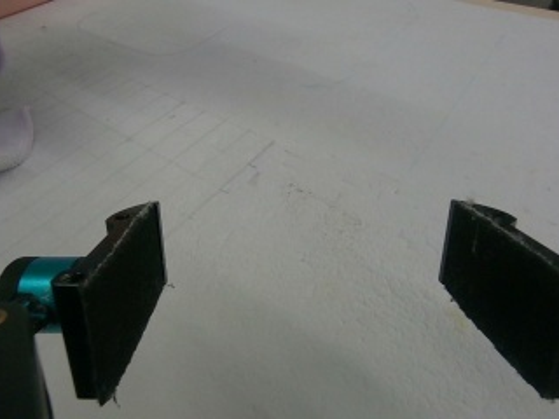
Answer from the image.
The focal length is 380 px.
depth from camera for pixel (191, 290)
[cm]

Around 16.2 cm.

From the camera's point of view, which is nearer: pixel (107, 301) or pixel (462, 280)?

It's pixel (107, 301).

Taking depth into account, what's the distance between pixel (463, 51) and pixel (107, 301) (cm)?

It comes to 31.6 cm.

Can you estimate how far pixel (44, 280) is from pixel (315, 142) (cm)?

Roughly 17.7 cm in a straight line.

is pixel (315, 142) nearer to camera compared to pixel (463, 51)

Yes

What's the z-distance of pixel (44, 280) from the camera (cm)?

Somewhere near 7.2 cm.

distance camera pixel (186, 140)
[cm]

Pixel (186, 140) sits about 23.1 cm away.

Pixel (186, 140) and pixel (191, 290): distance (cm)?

~10.5 cm

